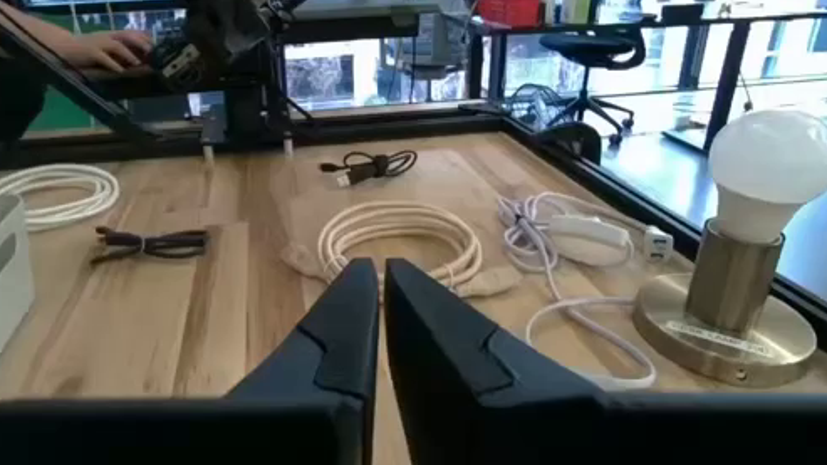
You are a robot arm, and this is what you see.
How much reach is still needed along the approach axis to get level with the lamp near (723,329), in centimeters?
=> Approximately 18.9 centimeters.
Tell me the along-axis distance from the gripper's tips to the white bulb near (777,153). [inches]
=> 7.3 inches in the pointing direction.
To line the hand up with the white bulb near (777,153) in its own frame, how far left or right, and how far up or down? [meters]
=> Move 0.231 meters right and 0.031 meters down.
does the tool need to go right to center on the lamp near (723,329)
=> yes
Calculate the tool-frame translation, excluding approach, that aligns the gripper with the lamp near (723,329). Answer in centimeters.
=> The gripper should go 23.3 centimeters right and 14.7 centimeters down.
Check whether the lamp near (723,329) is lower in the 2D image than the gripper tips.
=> Yes.
